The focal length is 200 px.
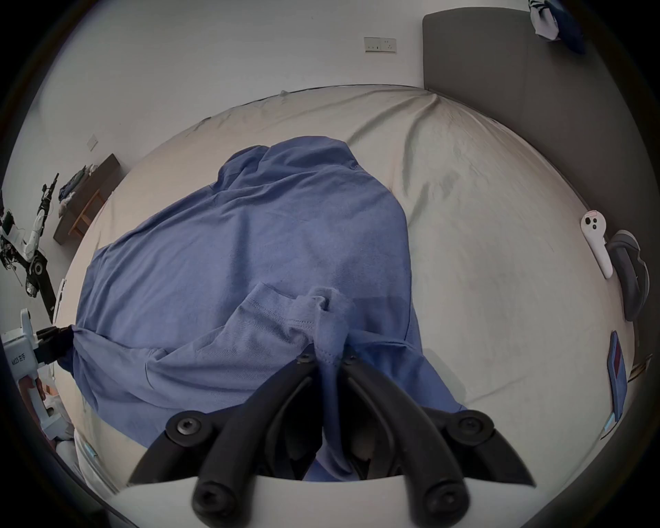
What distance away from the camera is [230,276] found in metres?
0.157

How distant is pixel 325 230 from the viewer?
0.171 meters

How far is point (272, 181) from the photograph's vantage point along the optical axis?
223 mm

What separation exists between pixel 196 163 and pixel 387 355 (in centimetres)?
52.9

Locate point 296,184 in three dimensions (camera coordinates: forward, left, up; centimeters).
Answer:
(21.2, 3.9, 9.2)

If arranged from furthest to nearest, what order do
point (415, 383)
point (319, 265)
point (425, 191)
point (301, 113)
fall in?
point (301, 113)
point (425, 191)
point (319, 265)
point (415, 383)

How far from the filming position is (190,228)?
20.7 centimetres

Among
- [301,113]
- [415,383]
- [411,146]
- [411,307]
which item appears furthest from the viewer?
[301,113]

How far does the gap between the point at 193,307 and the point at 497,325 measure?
0.858ft

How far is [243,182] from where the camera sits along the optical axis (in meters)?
0.226

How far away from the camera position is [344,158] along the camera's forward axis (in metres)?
0.233

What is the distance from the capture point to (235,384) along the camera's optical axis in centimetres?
11.6

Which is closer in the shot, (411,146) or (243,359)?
(243,359)

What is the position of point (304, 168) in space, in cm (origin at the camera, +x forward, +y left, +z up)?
(22.9, 3.3, 12.3)

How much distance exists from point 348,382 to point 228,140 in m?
0.556

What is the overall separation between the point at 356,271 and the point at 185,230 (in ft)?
0.738

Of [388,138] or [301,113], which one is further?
[301,113]

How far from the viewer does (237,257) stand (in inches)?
6.59

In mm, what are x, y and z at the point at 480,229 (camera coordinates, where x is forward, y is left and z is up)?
(158, -152, 36)

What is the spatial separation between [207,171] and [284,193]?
0.239 m

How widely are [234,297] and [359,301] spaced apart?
10.1 centimetres

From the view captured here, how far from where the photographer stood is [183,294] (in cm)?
15.9
